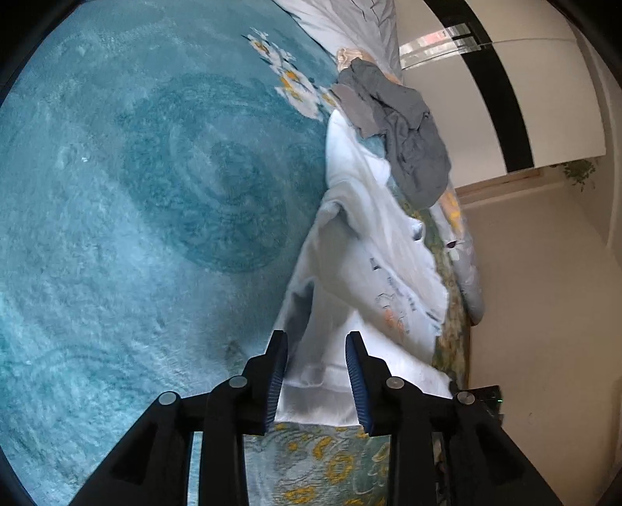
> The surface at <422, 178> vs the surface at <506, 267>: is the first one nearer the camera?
yep
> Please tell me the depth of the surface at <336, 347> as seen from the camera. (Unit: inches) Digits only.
6.0
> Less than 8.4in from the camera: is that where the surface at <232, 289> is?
yep
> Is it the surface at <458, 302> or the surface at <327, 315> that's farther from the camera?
surface at <458, 302>
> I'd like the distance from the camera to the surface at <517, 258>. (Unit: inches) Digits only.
73.2
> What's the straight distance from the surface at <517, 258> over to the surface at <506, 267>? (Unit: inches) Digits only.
8.0
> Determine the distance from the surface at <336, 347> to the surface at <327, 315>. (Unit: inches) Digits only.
0.9
